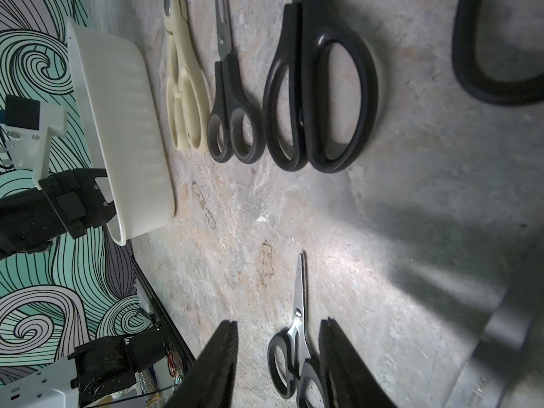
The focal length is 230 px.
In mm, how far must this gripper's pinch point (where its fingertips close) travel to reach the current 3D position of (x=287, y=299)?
68

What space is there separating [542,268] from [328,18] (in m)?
0.104

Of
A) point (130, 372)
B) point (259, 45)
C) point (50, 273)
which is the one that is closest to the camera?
point (259, 45)

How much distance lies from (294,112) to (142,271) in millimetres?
637

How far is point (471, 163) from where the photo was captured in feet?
0.242

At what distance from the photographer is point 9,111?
24.7 centimetres

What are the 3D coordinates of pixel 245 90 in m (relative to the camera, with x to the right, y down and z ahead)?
(-0.017, -0.069, 0.150)

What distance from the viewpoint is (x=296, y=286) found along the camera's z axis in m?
0.150

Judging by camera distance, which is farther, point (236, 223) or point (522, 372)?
point (236, 223)

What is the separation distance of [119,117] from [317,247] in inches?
9.71

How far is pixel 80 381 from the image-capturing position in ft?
1.233

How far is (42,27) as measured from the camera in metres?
0.488

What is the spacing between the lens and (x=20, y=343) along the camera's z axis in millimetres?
581

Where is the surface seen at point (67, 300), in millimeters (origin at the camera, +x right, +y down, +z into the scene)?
(-554, 242, 625)

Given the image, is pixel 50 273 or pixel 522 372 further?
pixel 50 273

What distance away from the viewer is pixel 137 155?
25.4cm

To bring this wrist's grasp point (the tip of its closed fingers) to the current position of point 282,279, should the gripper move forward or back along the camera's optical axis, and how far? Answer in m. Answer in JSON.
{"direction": "forward", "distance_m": 0.066}

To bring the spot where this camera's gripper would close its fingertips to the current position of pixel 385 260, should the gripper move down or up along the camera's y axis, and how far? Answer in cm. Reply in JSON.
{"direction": "up", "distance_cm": 2.6}

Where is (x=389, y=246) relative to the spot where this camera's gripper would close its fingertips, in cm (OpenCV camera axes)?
(5.0, -3.3, 0.4)

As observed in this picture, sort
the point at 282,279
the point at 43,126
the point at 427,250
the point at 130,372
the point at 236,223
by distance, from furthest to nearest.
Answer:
the point at 130,372
the point at 43,126
the point at 236,223
the point at 282,279
the point at 427,250

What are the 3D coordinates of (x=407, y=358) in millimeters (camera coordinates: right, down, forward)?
(61, 66, 104)

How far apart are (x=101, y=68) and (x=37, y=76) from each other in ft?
1.463

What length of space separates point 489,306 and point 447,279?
0.013 m

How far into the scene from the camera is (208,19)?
0.166m

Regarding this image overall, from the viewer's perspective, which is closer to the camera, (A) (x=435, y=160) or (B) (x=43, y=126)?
(A) (x=435, y=160)

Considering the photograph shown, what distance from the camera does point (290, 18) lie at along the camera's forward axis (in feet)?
0.338
